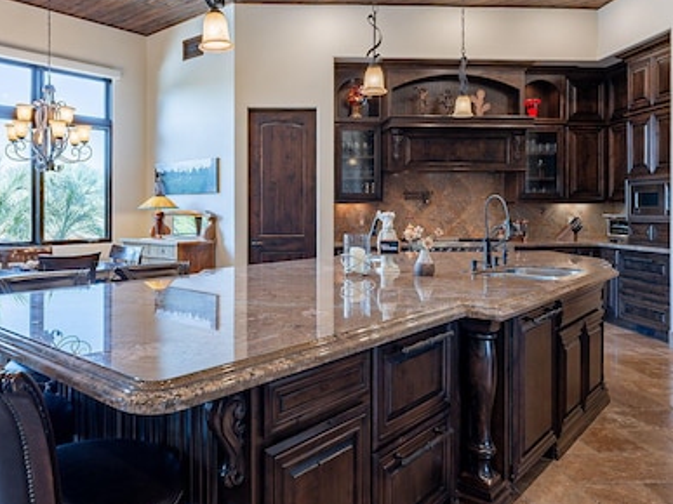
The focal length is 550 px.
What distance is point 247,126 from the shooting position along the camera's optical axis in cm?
602

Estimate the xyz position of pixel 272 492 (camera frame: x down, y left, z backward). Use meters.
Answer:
(0.63, 0.18, -1.50)

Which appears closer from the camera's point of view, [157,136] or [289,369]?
[289,369]

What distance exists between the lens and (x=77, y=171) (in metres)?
6.48

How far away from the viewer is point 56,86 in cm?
622

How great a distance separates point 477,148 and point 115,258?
417 centimetres

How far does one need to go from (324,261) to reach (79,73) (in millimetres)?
4623

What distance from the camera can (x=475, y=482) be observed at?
2.42m

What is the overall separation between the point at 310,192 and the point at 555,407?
12.2ft

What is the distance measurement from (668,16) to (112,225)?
21.4 ft

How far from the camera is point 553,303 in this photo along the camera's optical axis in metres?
2.85

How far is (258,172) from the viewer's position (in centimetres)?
606

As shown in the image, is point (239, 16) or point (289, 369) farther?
point (239, 16)

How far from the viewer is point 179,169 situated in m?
6.60

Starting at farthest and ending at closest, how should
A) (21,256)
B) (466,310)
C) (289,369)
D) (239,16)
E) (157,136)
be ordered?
(157,136), (239,16), (21,256), (466,310), (289,369)

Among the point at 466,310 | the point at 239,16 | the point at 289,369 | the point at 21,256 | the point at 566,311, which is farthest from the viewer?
the point at 239,16

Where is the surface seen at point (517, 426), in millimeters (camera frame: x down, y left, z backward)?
(738, -762, -2499)

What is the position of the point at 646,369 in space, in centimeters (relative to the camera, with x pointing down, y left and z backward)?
(93, -248, -478)

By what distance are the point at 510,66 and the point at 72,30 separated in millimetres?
5228

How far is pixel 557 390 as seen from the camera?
297 cm

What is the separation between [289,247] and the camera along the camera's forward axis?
20.1 ft

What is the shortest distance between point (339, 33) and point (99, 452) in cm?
545
